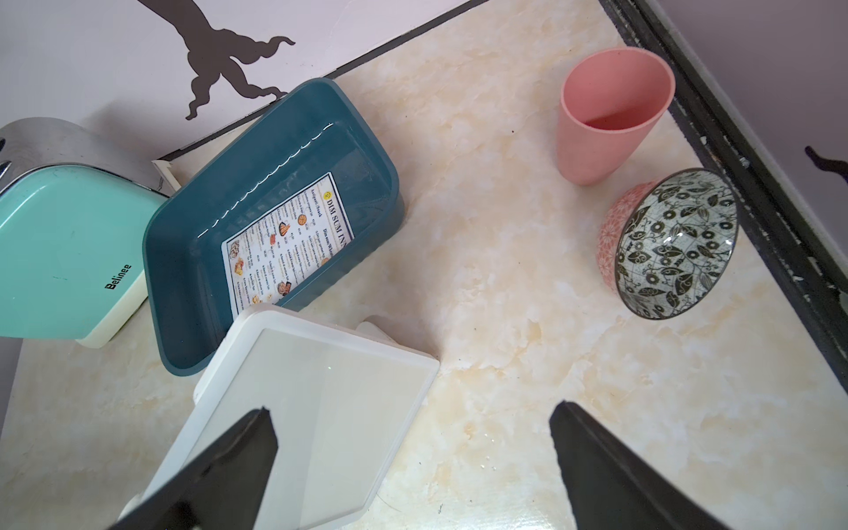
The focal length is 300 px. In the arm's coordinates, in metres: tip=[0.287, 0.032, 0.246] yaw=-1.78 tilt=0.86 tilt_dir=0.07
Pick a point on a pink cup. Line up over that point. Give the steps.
Pink cup: at (616, 94)
Spot straight below the gripper: (485, 388)
Error right in the image: about 0.144 m
Error up in the image: about 0.237 m
Image right, in the arm's axes = (cos(yaw), sin(yaw)) = (cos(-1.78), sin(-1.78)) = (-0.208, -0.978)
Image up, in the arm's axes = (-sin(yaw), cos(yaw)) = (0.978, -0.208)
Move = error right * image right + error up * image up = 0.144 * (-0.208, -0.978) + 0.237 * (0.978, -0.208) = (0.202, -0.190) m
Goal = tip + move = (0.287, 0.032) + (0.202, -0.190) = (0.489, -0.158) m
Distance to move = sqrt(0.202^2 + (-0.190)^2) = 0.277 m
Lined up before the move (within 0.02 m)? 0.277 >= 0.02, so no
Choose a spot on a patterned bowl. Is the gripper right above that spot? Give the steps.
Patterned bowl: at (669, 229)
Spot straight below the gripper: (485, 388)
Error right in the image: about 0.185 m
Error up in the image: about 0.135 m
Image right, in the arm's axes = (cos(yaw), sin(yaw)) = (cos(-1.78), sin(-1.78)) = (-0.208, -0.978)
Image up, in the arm's axes = (-sin(yaw), cos(yaw)) = (0.978, -0.208)
Move = error right * image right + error up * image up = 0.185 * (-0.208, -0.978) + 0.135 * (0.978, -0.208) = (0.094, -0.209) m
Goal = tip + move = (0.287, 0.032) + (0.094, -0.209) = (0.381, -0.177) m
Distance to move = sqrt(0.094^2 + (-0.209)^2) = 0.229 m
Lined up (within 0.02 m)? 0.229 >= 0.02, so no
